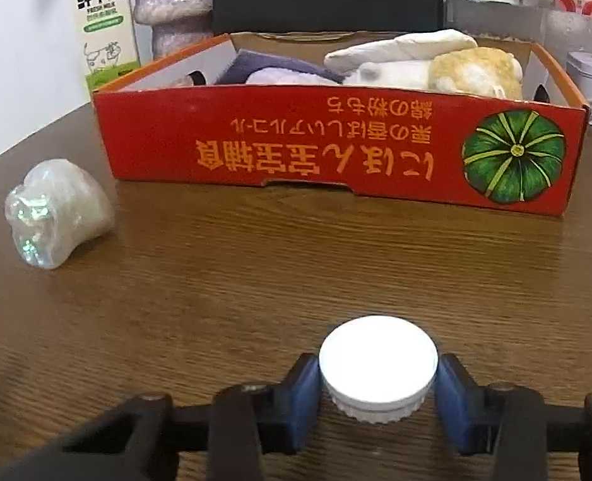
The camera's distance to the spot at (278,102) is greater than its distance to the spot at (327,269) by 3.8cm.
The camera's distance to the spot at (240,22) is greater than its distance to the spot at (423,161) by 23.1cm.
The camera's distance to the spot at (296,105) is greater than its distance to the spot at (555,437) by 18.4cm.
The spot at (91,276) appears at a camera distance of 24.5cm.
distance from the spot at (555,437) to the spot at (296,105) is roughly 22.7cm
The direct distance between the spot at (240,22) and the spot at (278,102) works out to 28.4cm.
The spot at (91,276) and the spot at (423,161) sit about 19.9cm from each other.
